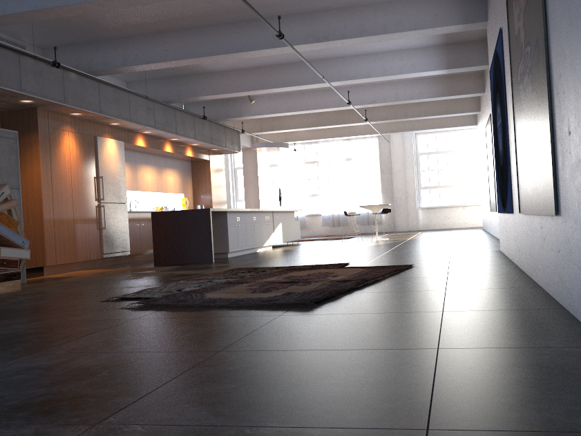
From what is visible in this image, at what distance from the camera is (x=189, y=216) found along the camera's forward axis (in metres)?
11.0

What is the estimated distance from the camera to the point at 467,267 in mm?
6836

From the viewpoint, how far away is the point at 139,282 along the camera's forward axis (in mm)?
7697

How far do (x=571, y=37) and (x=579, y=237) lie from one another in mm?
1038

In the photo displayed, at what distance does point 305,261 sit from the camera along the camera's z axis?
378 inches

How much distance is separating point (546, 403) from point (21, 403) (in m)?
1.94

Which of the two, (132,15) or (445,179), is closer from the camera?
(132,15)

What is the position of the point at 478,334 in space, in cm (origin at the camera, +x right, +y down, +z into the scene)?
(97, 60, 313)

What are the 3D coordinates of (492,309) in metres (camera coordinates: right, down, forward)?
(1.30, 0.59, 3.90)

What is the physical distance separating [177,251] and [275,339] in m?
7.93

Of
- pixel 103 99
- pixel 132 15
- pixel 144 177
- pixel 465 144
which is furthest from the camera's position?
pixel 465 144

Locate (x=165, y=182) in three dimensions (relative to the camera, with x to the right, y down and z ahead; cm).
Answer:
(-311, -88, 1539)

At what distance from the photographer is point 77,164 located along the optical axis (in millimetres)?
10961

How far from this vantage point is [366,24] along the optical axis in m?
9.55

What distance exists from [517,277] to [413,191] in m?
18.1

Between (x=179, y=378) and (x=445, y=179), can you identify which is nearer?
(x=179, y=378)

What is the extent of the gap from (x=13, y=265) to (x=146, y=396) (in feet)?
19.1

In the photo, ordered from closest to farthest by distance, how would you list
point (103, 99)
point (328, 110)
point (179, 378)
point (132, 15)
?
point (179, 378)
point (132, 15)
point (103, 99)
point (328, 110)

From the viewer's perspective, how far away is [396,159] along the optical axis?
23.5 m

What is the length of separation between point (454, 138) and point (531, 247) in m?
18.7

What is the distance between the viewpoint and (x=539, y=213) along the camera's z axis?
451cm

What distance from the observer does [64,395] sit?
2505 mm

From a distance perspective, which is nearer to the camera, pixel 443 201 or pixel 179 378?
pixel 179 378
